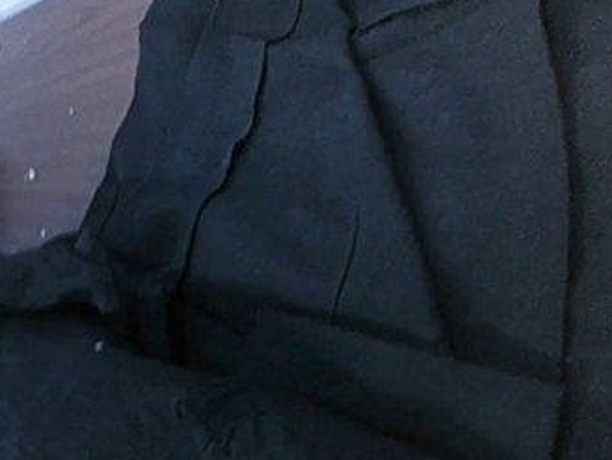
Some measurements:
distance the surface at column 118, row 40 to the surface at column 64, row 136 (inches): 2.8
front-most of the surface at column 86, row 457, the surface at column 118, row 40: surface at column 86, row 457
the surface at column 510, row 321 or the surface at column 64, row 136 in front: surface at column 510, row 321
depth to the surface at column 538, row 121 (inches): 7.5
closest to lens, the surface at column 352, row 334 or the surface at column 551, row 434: surface at column 551, row 434
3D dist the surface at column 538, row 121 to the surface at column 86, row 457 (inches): 6.8
